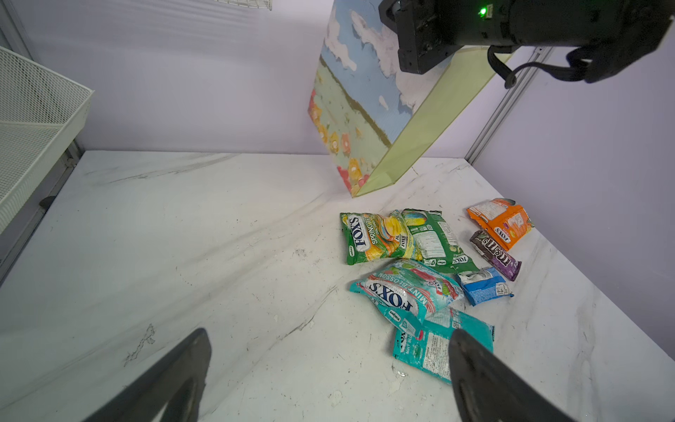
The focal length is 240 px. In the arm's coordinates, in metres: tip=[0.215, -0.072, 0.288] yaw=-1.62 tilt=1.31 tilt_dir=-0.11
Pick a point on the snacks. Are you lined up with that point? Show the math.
Snacks: at (402, 292)
Where the gripper would land, going straight down: below the picture
Gap right in the picture ≈ 0.167 m
Gap up in the picture ≈ 0.159 m
Picture right, in the arm's axes = (cos(yaw), sin(yaw)) = (cos(-1.62), sin(-1.62)) = (-0.049, -0.999)
Picture up, in the arm's axes = (-sin(yaw), cos(yaw)) = (0.999, -0.049)
Move = gap right * picture right + gap up * picture up = 0.167 * (-0.049, -0.999) + 0.159 * (0.999, -0.049) = (0.151, -0.175) m
Target = tip + move = (0.215, -0.072) + (0.151, -0.175) = (0.366, -0.247) m
Distance to move = sqrt(0.151^2 + (-0.175)^2) = 0.231 m
Lined up (within 0.02 m)? 0.231 >= 0.02, so no
